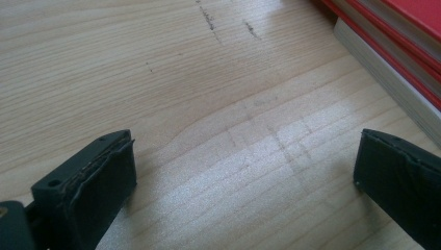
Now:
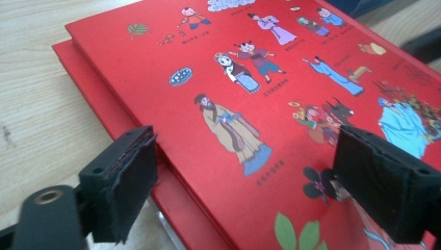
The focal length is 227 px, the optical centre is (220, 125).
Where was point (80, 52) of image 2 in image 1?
out of view
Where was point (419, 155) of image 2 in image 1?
out of view
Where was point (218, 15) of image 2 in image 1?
out of view
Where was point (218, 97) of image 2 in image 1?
out of view
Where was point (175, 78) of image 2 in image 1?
out of view
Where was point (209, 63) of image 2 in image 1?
out of view
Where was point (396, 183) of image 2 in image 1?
on the gripper
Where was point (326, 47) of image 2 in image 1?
out of view
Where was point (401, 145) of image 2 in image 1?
out of view
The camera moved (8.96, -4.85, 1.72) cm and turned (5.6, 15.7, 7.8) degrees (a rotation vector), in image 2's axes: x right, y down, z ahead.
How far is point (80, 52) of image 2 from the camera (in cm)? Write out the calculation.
Match in image 1: out of view, so can't triangulate
Depth ≈ 12.7 cm
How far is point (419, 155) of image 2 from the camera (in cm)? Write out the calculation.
Match in image 1: out of view, so can't triangulate
Depth ≈ 10.3 cm
